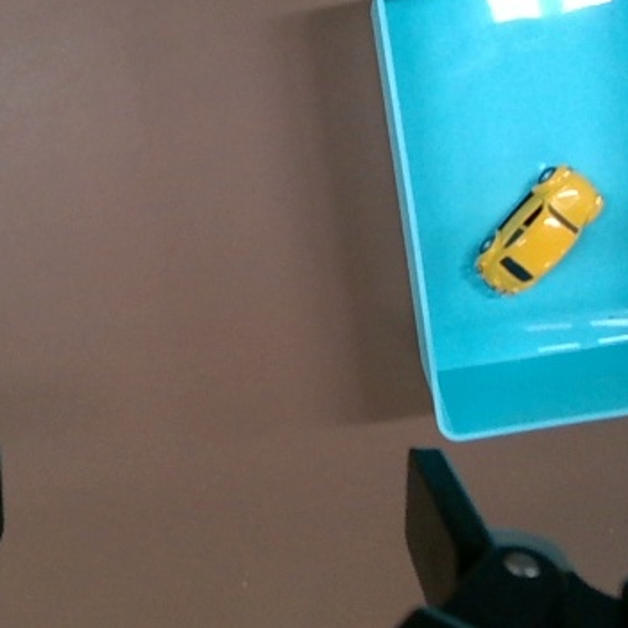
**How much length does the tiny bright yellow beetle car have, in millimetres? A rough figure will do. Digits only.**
107

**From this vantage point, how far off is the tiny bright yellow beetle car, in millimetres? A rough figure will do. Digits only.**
509

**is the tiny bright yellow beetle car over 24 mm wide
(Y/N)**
Y

